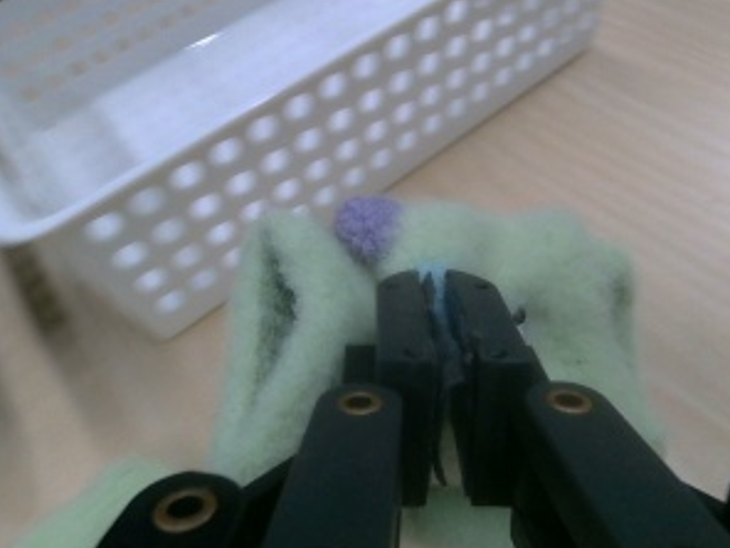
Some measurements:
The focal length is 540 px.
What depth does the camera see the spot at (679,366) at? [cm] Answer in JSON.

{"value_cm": 18.3}

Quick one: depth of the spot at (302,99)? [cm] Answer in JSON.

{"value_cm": 18.2}

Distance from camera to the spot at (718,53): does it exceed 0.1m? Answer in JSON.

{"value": true}

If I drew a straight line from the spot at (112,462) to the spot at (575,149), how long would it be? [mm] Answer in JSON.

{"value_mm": 236}

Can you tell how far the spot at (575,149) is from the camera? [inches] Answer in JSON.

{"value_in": 9.8}

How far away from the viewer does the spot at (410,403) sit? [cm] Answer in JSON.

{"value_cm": 7.5}

